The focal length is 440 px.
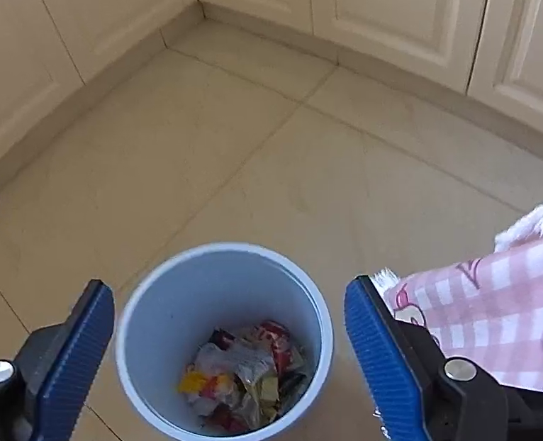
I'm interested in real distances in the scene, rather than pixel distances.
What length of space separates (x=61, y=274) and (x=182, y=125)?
0.453 meters

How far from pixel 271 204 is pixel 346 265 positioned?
199mm

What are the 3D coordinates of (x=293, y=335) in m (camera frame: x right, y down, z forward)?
(0.037, 0.182, 0.681)

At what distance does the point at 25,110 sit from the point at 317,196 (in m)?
0.720

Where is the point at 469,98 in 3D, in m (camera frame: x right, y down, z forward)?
(0.446, -0.257, 0.875)

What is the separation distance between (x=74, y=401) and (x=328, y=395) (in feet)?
2.142

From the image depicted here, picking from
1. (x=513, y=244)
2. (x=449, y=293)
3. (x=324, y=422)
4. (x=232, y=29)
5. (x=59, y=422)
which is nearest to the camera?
(x=59, y=422)

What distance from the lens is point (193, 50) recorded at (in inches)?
46.43

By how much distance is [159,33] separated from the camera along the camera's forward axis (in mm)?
1146

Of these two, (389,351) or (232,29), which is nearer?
(389,351)

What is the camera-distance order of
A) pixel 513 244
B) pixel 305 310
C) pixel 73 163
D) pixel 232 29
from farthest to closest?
pixel 232 29
pixel 73 163
pixel 305 310
pixel 513 244

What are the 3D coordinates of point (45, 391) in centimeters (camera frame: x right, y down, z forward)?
(-4.2, 3.4, 7.1)

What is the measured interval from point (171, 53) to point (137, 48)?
0.356 feet

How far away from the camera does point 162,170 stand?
0.951m

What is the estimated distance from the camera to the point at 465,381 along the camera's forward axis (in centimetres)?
7.5

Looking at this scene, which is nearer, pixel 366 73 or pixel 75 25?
pixel 75 25

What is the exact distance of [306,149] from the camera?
941 mm

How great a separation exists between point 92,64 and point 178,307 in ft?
2.464

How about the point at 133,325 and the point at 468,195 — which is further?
the point at 468,195

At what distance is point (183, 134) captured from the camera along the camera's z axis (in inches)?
39.52

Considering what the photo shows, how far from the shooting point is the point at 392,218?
0.830 meters

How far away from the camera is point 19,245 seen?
88.0 centimetres

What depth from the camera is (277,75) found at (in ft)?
3.533
